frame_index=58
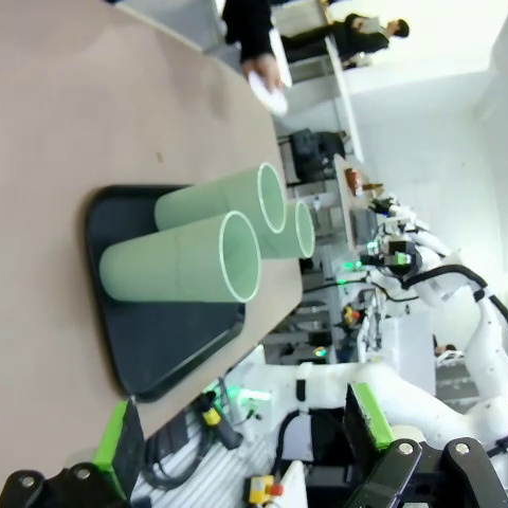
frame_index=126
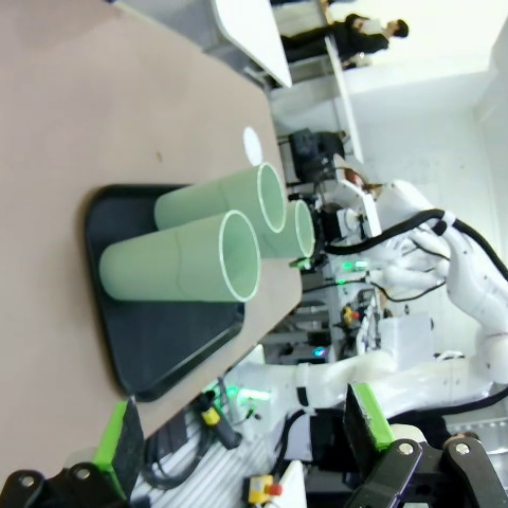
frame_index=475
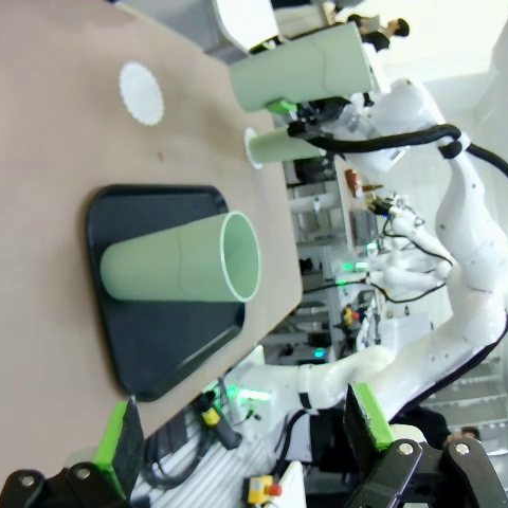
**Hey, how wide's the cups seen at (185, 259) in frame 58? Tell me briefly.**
2.9 in

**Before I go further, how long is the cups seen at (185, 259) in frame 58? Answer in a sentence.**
It measures roughly 6.7 in.

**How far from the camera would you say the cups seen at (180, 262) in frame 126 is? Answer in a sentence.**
The cups seen at (180, 262) in frame 126 sits about 13.7 in away.

